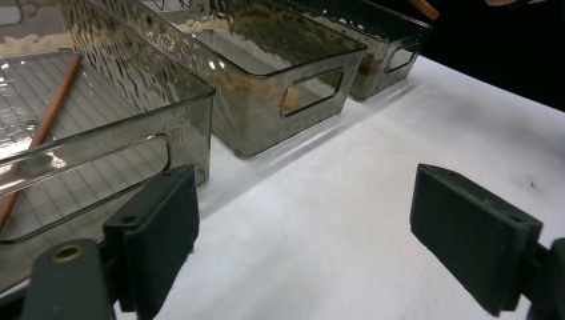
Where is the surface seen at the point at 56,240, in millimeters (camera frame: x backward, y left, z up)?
(-142, 112, -40)

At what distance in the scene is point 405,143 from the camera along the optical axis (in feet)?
1.01

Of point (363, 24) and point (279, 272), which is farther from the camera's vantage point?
point (363, 24)

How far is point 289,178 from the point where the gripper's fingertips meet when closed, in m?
0.12

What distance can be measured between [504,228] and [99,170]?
227mm

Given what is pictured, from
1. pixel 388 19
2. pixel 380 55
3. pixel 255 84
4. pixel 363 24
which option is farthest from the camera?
pixel 363 24

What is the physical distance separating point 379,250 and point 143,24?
27.8cm

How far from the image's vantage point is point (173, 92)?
0.20 meters

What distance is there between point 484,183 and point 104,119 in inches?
14.05

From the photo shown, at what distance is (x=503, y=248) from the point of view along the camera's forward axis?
0.219 feet

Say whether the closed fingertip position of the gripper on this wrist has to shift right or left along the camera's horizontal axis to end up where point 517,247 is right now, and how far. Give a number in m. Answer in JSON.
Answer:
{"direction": "right", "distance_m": 0.043}

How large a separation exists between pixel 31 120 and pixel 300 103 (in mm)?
240

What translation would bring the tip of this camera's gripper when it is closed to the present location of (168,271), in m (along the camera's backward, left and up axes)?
(0.038, 0.040, -0.022)

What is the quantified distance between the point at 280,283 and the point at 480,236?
0.401 feet

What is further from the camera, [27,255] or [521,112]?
[521,112]

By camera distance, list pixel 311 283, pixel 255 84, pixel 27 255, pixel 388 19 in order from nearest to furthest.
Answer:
pixel 27 255
pixel 311 283
pixel 255 84
pixel 388 19

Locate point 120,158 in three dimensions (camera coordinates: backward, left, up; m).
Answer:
(-0.215, 0.121, 0.002)

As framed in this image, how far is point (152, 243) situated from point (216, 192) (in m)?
0.15

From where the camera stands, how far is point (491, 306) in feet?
0.23

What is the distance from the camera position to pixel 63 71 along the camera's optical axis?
28.8 centimetres

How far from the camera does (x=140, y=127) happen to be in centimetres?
14.1

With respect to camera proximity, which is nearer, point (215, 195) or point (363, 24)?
point (215, 195)

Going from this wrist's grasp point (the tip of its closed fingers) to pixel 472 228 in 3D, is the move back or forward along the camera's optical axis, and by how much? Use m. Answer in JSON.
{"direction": "back", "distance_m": 0.039}

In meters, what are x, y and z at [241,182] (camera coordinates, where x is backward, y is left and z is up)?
(-0.224, 0.031, -0.017)

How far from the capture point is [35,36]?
29.5 centimetres

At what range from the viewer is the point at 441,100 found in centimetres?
41.2

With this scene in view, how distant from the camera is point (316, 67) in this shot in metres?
0.23
